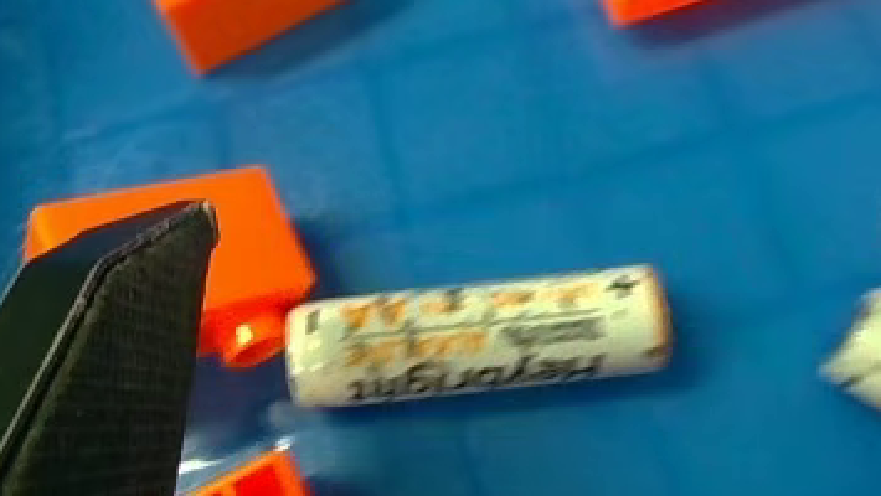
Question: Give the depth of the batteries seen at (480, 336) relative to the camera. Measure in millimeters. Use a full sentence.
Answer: Measured from the camera, the batteries seen at (480, 336) is 130 millimeters away.

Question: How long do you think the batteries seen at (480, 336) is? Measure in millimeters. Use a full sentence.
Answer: A ruler laid along the batteries seen at (480, 336) would read about 51 millimeters.

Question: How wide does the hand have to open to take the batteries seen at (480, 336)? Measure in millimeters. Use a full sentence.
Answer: The batteries seen at (480, 336) measures 14 millimeters across.

